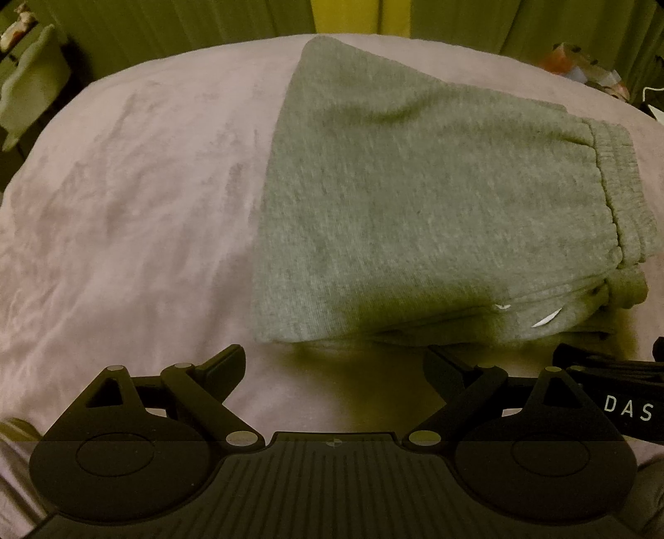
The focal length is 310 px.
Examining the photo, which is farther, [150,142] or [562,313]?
[150,142]

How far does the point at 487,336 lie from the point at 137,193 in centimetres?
36.8

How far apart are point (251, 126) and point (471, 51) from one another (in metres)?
0.351

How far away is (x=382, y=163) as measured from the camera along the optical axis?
0.212 meters

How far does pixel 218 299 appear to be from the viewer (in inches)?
9.44

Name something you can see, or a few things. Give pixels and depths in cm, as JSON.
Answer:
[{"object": "pink bedspread", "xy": [124, 186], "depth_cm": 29.8}]

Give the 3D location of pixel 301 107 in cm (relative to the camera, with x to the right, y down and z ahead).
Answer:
(-2.8, -13.4, 20.7)

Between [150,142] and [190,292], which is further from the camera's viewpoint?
[150,142]

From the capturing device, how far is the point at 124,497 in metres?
0.039

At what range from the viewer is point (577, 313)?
176 millimetres

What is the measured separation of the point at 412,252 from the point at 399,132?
0.316 feet

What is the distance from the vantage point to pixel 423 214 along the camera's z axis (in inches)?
8.42

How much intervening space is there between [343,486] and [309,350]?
0.175m

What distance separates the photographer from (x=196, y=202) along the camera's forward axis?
0.272 m

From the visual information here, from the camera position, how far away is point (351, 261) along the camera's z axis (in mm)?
206

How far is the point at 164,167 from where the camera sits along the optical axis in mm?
299

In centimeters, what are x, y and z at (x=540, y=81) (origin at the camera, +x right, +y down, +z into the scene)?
(30.3, -30.7, 32.0)
